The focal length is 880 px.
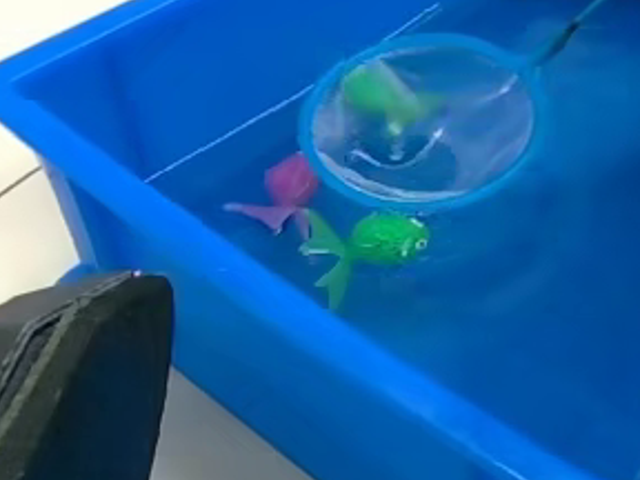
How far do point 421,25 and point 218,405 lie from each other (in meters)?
0.172

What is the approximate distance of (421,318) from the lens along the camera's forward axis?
252 millimetres

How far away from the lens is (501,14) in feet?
1.198

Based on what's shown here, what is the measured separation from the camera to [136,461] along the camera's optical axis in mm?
83

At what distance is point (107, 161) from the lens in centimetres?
21.2

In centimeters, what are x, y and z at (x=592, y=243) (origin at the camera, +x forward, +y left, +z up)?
(27.3, -8.7, -0.1)

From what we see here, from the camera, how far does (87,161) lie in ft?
0.696

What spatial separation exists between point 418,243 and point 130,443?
0.189 meters

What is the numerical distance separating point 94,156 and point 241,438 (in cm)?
8.5

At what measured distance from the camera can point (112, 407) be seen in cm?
7.6

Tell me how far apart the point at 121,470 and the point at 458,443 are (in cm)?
8.9

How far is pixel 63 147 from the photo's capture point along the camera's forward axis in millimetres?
216

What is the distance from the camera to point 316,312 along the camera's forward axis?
17.7 centimetres

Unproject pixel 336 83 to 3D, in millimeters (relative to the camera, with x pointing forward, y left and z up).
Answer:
(295, -6, 51)

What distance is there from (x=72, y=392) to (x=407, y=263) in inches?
7.88

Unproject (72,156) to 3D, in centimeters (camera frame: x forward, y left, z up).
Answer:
(21.4, 5.7, 1.9)

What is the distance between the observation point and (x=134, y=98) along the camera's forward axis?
262 millimetres
